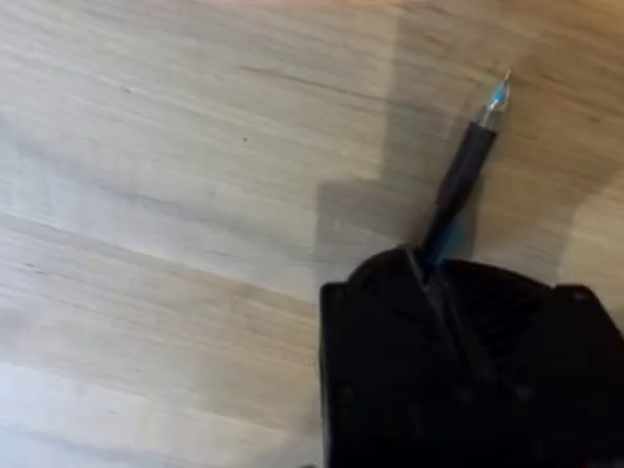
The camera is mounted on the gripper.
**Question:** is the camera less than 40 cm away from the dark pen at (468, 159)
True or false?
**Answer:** True

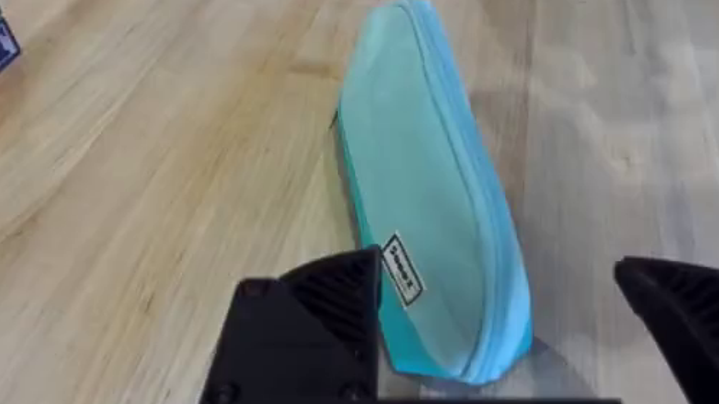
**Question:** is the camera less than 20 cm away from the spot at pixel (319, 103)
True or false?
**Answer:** False

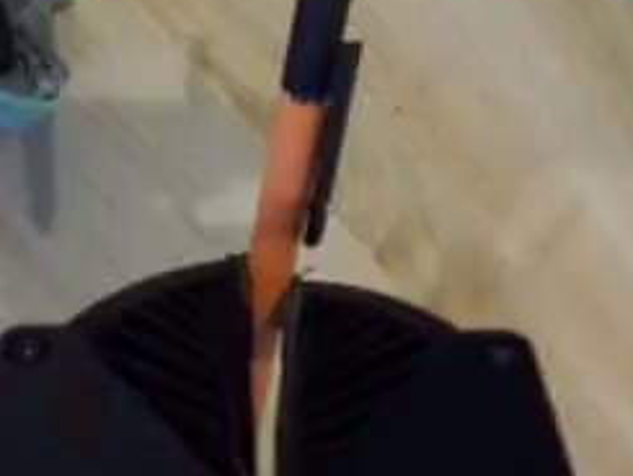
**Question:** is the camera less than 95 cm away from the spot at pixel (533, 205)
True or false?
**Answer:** True

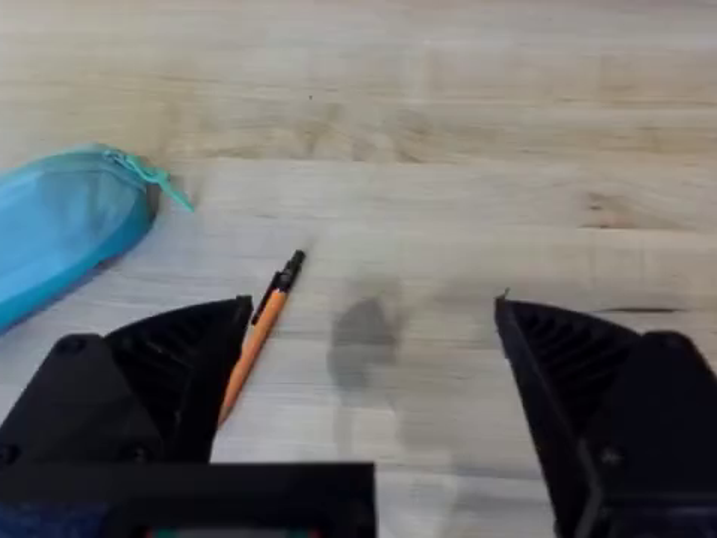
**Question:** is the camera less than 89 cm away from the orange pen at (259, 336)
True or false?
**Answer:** True

